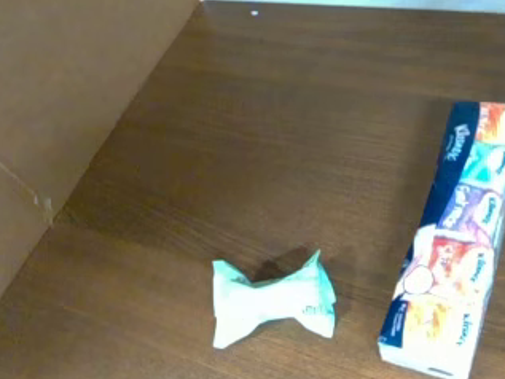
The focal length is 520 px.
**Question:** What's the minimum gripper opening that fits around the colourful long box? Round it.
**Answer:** around 7 centimeters

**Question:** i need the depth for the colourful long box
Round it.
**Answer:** around 41 centimeters

